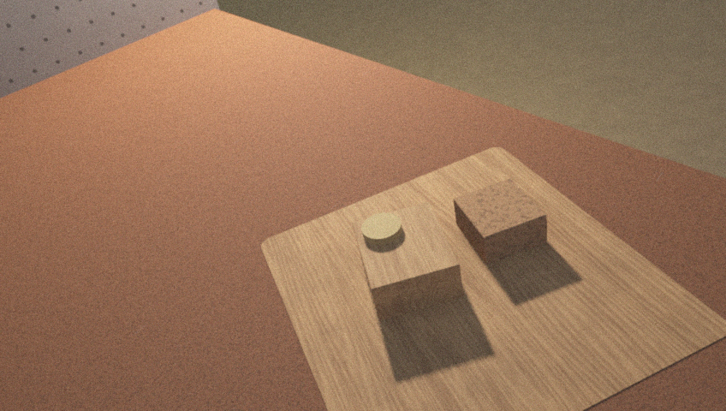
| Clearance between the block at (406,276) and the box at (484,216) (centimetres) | 2.5 cm |
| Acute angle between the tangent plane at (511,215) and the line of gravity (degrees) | 90 deg |
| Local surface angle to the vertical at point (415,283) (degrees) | 0 deg |
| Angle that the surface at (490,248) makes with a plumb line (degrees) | 1 deg |
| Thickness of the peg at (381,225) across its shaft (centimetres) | 3.9 cm |
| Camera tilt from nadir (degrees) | 53 deg |
